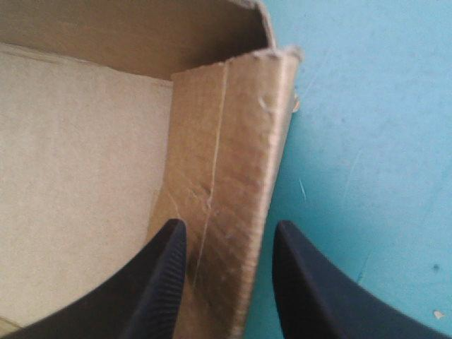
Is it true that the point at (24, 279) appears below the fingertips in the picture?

Yes.

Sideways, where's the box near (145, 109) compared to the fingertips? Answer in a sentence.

Laterally, the box near (145, 109) lies away from the gripper tips by 50 mm to the left.

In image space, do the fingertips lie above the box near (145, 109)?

No.

